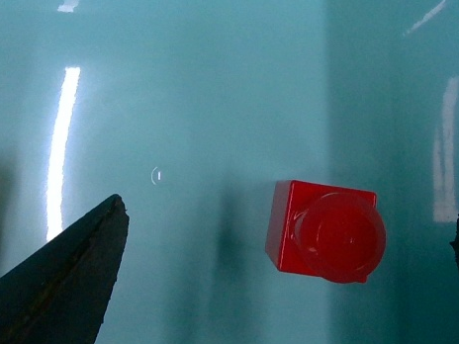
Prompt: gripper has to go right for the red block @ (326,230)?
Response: yep

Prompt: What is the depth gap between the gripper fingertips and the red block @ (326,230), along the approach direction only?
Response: 11 mm

